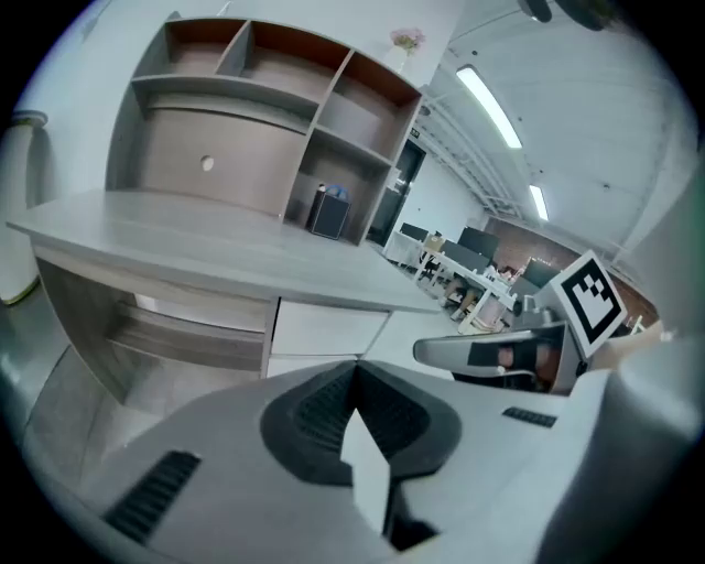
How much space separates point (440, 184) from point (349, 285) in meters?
4.23

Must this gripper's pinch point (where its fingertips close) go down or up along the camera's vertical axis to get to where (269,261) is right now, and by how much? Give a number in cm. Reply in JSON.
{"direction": "up", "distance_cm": 8.0}

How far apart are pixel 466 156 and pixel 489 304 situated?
9.552ft

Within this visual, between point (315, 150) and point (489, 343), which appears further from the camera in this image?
point (315, 150)

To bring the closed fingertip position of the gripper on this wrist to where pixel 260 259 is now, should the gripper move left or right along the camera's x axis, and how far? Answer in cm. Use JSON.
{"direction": "left", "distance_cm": 14.0}

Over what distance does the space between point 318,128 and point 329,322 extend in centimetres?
43.5

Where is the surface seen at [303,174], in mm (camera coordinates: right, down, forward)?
(-160, -334, 460)

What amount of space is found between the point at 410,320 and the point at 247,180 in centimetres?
171.7

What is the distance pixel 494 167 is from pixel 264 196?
3.86m

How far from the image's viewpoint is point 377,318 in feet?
1.03

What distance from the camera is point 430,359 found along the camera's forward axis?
13.1cm

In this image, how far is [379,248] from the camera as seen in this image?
140.68 inches

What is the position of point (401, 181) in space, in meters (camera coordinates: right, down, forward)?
(0.983, -2.083, 3.110)

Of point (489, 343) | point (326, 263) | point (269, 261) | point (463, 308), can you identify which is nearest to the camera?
point (489, 343)

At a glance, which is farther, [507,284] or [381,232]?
[381,232]

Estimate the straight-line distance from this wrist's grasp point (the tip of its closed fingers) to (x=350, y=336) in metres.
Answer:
0.21

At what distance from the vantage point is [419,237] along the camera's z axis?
9.503ft

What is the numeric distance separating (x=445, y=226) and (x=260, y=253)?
4550 mm

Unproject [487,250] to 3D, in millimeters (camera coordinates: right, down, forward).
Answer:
(1719, -390, 1803)

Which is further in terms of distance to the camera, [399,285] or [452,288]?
[452,288]

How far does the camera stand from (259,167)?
408mm

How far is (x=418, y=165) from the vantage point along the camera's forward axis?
298.2 cm

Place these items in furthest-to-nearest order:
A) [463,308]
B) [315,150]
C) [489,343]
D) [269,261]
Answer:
[463,308]
[315,150]
[269,261]
[489,343]

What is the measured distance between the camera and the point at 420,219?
11.713ft

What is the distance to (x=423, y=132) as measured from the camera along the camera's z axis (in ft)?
7.74

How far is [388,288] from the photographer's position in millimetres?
308

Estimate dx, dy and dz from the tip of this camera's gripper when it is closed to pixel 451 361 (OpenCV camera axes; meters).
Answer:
(0.071, 0.013, 0.007)
